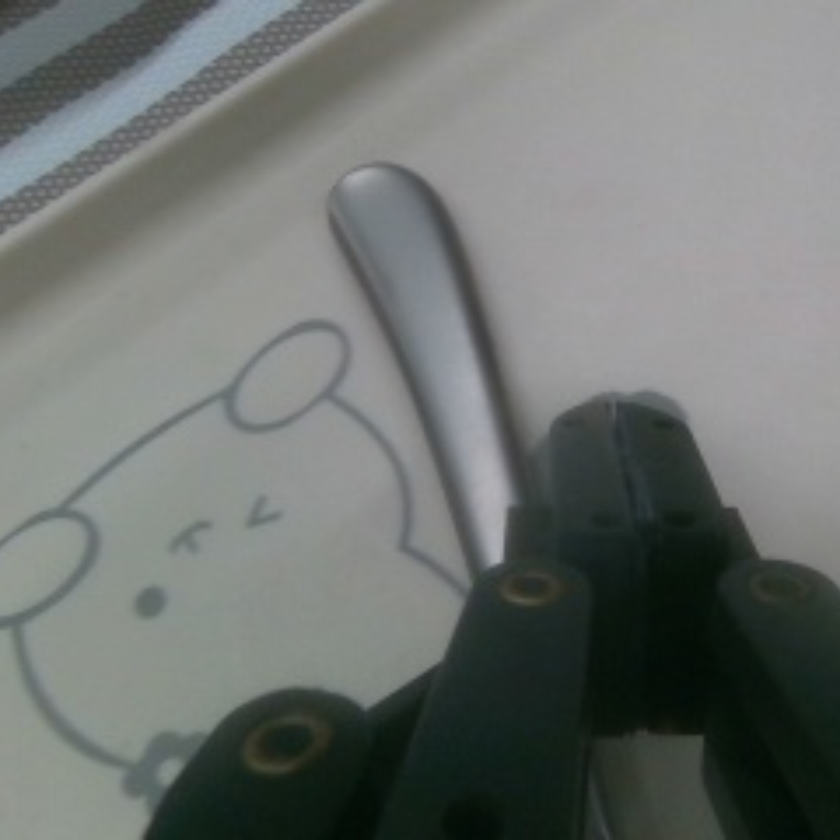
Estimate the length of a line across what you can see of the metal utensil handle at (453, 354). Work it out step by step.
True size ≈ 1.3 cm
Endpoints: (406, 374), (488, 341)
Size in the image = √((488 − 406)² + (374 − 341)²) = 88 px
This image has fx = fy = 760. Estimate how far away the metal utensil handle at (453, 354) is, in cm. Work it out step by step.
Depth = focal length × true size / size in the image = 760 × 1.3 / 88 = 11.2 cm
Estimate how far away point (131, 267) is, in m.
0.124
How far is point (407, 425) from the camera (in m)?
0.116
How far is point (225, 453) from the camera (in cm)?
11.5
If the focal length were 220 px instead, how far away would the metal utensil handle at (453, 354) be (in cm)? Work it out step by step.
Depth = focal length × true size / size in the image = 220 × 1.3 / 88 = 3.2 cm
